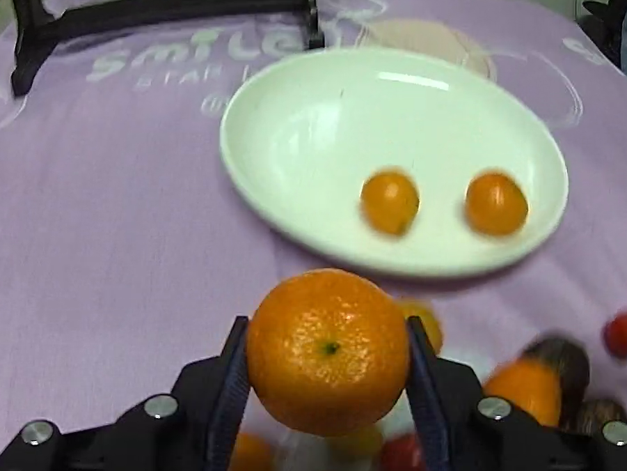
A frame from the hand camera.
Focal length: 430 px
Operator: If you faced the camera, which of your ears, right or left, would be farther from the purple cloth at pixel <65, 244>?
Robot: left
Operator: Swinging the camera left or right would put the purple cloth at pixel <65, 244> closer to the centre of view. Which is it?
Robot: left
